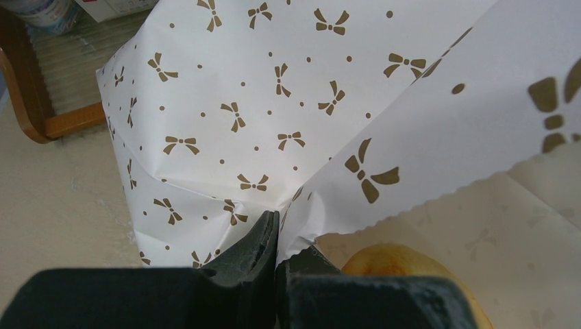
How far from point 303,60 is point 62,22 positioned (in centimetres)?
29.3

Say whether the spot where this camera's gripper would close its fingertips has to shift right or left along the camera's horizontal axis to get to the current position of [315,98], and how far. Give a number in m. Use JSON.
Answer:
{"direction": "right", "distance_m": 0.021}

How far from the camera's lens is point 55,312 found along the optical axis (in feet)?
0.098

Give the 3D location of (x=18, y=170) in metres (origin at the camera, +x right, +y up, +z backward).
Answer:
(-0.304, -0.003, -0.321)

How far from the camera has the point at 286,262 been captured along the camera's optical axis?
0.272 feet

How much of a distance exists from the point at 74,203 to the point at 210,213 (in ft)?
0.773

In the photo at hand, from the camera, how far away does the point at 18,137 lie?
0.325 m

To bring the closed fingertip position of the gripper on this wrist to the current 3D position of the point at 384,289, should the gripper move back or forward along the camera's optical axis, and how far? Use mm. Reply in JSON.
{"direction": "back", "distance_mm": 116}

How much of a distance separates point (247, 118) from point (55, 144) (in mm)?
274

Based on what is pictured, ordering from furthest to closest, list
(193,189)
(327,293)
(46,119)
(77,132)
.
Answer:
(77,132)
(46,119)
(193,189)
(327,293)

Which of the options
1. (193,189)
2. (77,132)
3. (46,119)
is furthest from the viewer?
(77,132)

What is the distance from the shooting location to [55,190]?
32.1 cm

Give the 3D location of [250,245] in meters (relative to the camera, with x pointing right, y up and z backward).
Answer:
(-0.014, -0.025, -0.095)

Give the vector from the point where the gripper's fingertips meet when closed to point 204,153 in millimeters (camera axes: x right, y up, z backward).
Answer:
(-50, 33, -38)

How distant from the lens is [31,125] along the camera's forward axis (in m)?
0.288

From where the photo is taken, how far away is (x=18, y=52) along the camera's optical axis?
1.010 feet

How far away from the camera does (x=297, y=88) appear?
0.187 metres

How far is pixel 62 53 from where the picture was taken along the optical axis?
336mm

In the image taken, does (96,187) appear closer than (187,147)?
No

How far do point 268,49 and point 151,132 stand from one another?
0.090m

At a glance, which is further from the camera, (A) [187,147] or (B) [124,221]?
(B) [124,221]

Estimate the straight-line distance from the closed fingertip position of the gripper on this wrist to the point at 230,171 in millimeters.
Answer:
56

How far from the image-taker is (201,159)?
18.6 cm

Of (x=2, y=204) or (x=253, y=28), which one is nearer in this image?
(x=253, y=28)

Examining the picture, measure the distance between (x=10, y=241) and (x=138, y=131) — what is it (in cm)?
26.2

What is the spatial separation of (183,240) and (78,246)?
8.44 inches

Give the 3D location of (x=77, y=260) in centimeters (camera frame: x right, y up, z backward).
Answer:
(-23.5, -10.0, -31.5)
